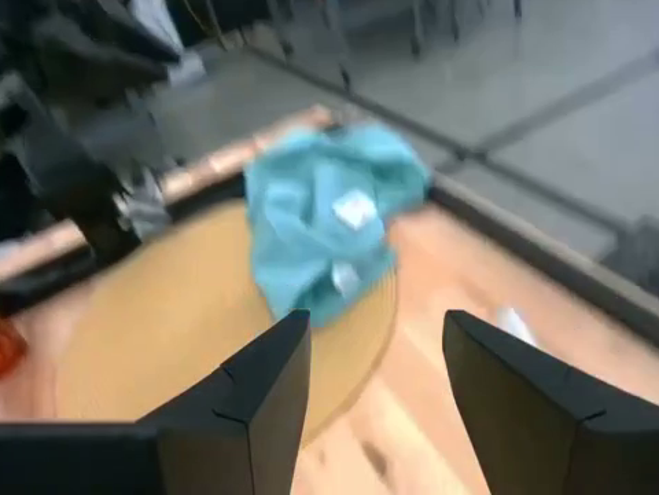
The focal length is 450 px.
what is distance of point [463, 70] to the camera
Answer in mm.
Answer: 2698 millimeters
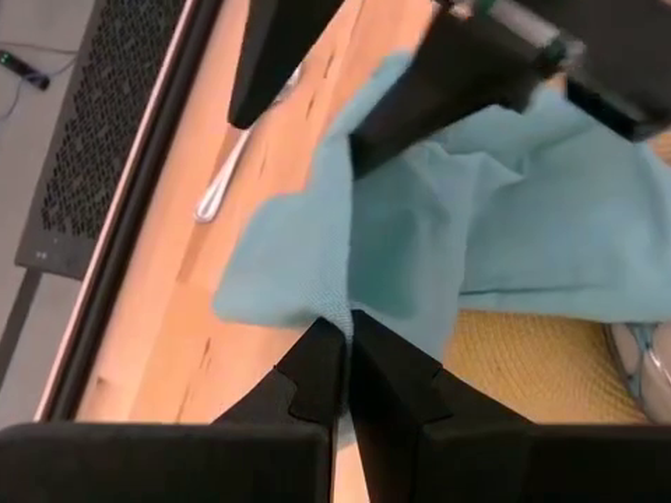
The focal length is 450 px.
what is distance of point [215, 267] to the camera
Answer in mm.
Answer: 384 millimeters
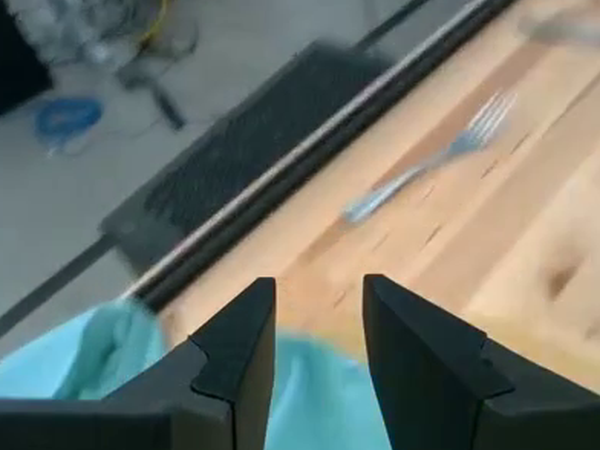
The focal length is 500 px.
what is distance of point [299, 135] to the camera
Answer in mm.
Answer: 848 millimeters
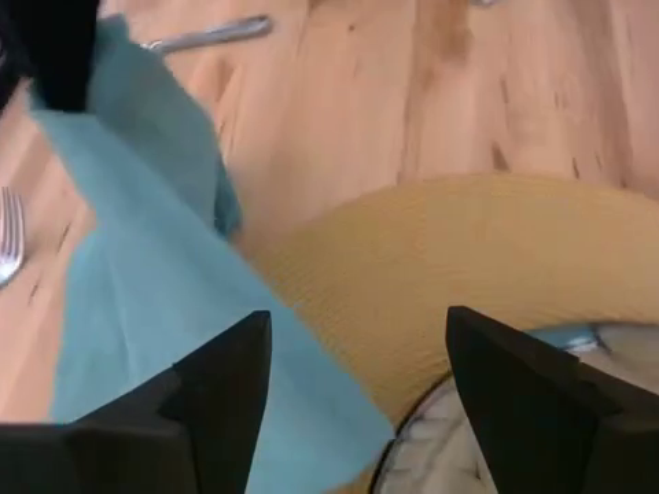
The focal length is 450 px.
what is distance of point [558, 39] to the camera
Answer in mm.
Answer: 305 millimeters
